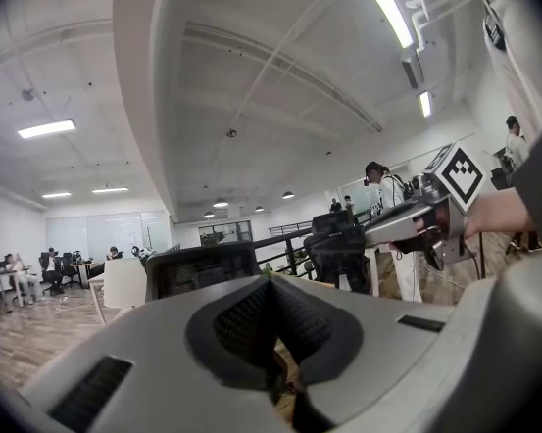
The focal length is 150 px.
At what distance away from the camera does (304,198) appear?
537.2cm

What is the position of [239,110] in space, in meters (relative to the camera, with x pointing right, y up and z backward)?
(-0.522, 1.842, -2.151)

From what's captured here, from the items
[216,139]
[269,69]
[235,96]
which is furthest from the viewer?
[216,139]

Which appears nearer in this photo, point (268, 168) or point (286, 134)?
point (286, 134)

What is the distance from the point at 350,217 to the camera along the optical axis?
3.271 ft

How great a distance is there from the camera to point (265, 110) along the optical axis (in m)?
2.312

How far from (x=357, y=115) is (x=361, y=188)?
2632mm

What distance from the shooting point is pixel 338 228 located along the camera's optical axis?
0.978m

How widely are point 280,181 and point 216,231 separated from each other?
298.3 centimetres

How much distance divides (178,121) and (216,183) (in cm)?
262.1

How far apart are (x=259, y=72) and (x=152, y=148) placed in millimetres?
1808

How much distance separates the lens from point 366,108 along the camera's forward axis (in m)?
2.537

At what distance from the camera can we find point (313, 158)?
453.0 cm

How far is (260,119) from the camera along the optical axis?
249.6 centimetres

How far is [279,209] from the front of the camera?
524.5 centimetres

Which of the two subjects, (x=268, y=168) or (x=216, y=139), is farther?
(x=268, y=168)

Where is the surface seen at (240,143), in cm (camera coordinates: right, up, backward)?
(-67.5, 165.5, -305.5)

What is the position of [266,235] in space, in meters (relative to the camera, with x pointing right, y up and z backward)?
(-0.158, -0.640, -4.916)

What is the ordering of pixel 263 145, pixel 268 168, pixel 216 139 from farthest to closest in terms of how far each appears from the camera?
pixel 268 168, pixel 263 145, pixel 216 139

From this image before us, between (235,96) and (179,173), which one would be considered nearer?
(235,96)

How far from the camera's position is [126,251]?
293.6 centimetres

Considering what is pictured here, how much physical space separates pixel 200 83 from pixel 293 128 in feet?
7.044

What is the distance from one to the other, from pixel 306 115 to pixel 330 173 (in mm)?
2564
